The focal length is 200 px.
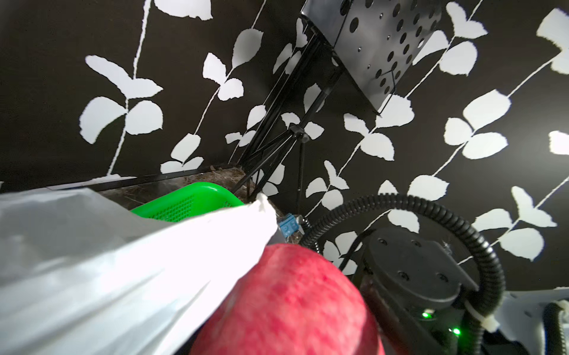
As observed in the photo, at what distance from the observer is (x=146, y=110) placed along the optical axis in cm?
39.9

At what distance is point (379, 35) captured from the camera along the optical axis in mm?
416

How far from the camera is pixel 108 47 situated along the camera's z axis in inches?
11.59

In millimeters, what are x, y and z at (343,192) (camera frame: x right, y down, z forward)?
(223, 66, 699)

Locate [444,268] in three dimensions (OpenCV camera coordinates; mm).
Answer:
(116, 63, 140)

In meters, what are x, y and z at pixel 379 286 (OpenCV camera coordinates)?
(0.040, 0.043, 0.080)

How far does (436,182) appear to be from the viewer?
1.891 ft

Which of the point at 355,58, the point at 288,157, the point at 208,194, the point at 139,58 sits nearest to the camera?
the point at 139,58

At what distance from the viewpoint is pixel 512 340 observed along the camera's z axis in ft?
0.57

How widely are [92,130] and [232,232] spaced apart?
43.8cm

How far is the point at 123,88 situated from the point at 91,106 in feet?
0.18

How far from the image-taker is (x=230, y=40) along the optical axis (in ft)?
1.43

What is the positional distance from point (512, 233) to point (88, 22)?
37.84 inches

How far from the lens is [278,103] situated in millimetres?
741

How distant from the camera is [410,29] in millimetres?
466

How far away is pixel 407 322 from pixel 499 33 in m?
0.74

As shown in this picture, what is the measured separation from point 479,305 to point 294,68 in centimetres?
70.1

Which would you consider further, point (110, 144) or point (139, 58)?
point (110, 144)

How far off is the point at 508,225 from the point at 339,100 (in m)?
0.55

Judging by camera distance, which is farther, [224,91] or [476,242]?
[224,91]

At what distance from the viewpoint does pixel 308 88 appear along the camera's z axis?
0.70 meters

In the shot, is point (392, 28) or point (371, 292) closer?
point (371, 292)

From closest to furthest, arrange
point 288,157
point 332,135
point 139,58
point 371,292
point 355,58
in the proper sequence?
point 371,292
point 139,58
point 355,58
point 332,135
point 288,157
